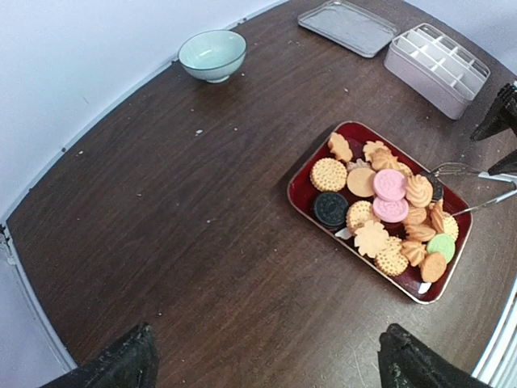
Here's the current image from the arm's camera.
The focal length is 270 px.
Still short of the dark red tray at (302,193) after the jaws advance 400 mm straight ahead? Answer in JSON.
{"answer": false}
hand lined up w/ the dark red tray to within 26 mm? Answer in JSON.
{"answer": false}
